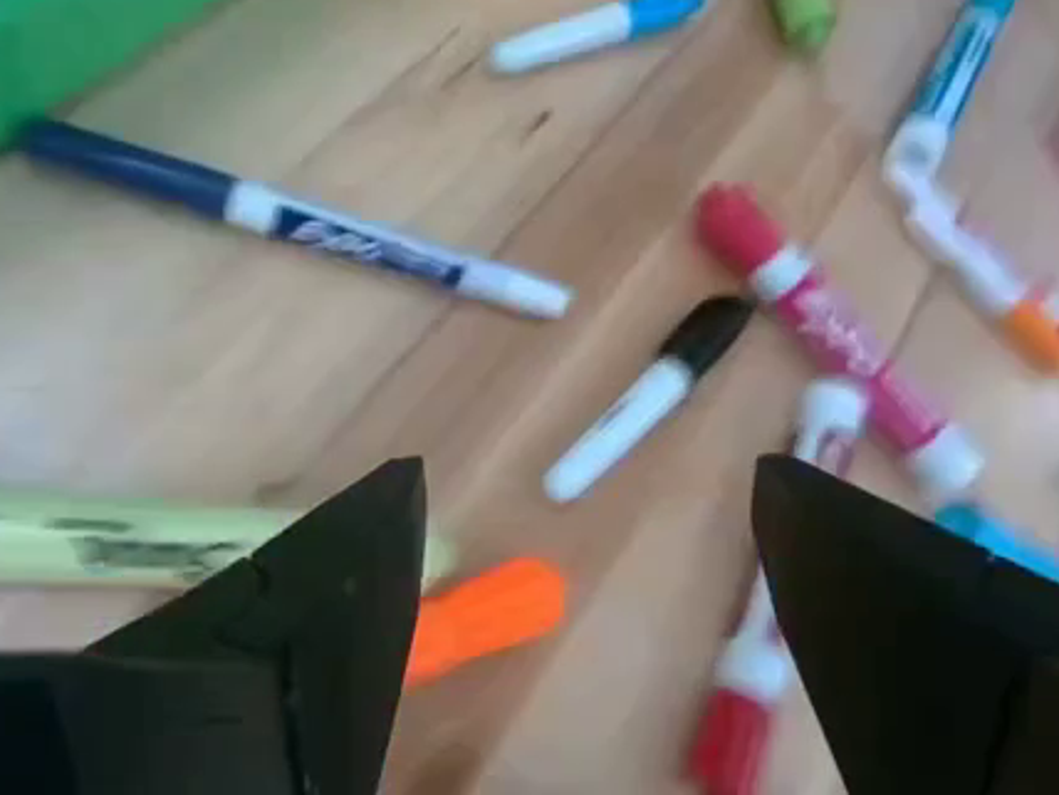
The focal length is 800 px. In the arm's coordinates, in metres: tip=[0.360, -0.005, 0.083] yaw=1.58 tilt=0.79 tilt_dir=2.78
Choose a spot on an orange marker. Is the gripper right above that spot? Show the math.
Orange marker: pixel (486, 612)
Going straight down, the gripper lands at: (435, 573)
Error right in the image ≈ 0.010 m
Error up in the image ≈ -0.010 m
Image right, in the arm's axes = (cos(yaw), sin(yaw)) = (cos(1.58), sin(1.58)) = (-0.009, 1.000)
Image up, in the arm's axes = (-sin(yaw), cos(yaw)) = (-1.000, -0.009)
Move = error right · image right + error up · image up = 0.010 · (-0.009, 1.000) + (-0.010) · (-1.000, -0.009) = (0.010, 0.010) m
Target = tip + move = (0.360, -0.005) + (0.010, 0.010) = (0.370, 0.005) m
Length of the move = √(0.010² + 0.010²) = 0.014 m
Lined up (within 0.02 m)? 0.014 < 0.02, so yes
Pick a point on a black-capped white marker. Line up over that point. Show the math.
Black-capped white marker: pixel (644, 399)
Going straight down, the gripper lands at: (435, 573)
Error right in the image ≈ 0.054 m
Error up in the image ≈ 0.047 m
Image right, in the arm's axes = (cos(yaw), sin(yaw)) = (cos(1.58), sin(1.58)) = (-0.009, 1.000)
Image up, in the arm's axes = (-sin(yaw), cos(yaw)) = (-1.000, -0.009)
Move = error right · image right + error up · image up = 0.054 · (-0.009, 1.000) + 0.047 · (-1.000, -0.009) = (-0.047, 0.054) m
Target = tip + move = (0.360, -0.005) + (-0.047, 0.054) = (0.313, 0.049) m
Length of the move = √((-0.047)² + 0.054²) = 0.072 m
Lined up before the move (within 0.02 m)? 0.072 ≥ 0.02, so no
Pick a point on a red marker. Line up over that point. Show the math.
Red marker: pixel (832, 350)
Going straight down, the gripper lands at: (435, 573)
Error right in the image ≈ 0.119 m
Error up in the image ≈ 0.069 m
Image right, in the arm's axes = (cos(yaw), sin(yaw)) = (cos(1.58), sin(1.58)) = (-0.009, 1.000)
Image up, in the arm's axes = (-sin(yaw), cos(yaw)) = (-1.000, -0.009)
Move = error right · image right + error up · image up = 0.119 · (-0.009, 1.000) + 0.069 · (-1.000, -0.009) = (-0.070, 0.118) m
Target = tip + move = (0.360, -0.005) + (-0.070, 0.118) = (0.290, 0.113) m
Length of the move = √((-0.070)² + 0.118²) = 0.137 m
Lined up before the move (within 0.02 m)? 0.137 ≥ 0.02, so no
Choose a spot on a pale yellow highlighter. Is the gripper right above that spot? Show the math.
Pale yellow highlighter: pixel (23, 533)
Going straight down, the gripper lands at: (435, 573)
Error right in the image ≈ -0.084 m
Error up in the image ≈ 0.002 m
Image right, in the arm's axes = (cos(yaw), sin(yaw)) = (cos(1.58), sin(1.58)) = (-0.009, 1.000)
Image up, in the arm's axes = (-sin(yaw), cos(yaw)) = (-1.000, -0.009)
Move = error right · image right + error up · image up = -0.084 · (-0.009, 1.000) + 0.002 · (-1.000, -0.009) = (-0.001, -0.084) m
Target = tip + move = (0.360, -0.005) + (-0.001, -0.084) = (0.359, -0.089) m
Length of the move = √((-0.001)² + (-0.084)²) = 0.084 m
Lined up (within 0.02 m)? 0.084 ≥ 0.02, so no
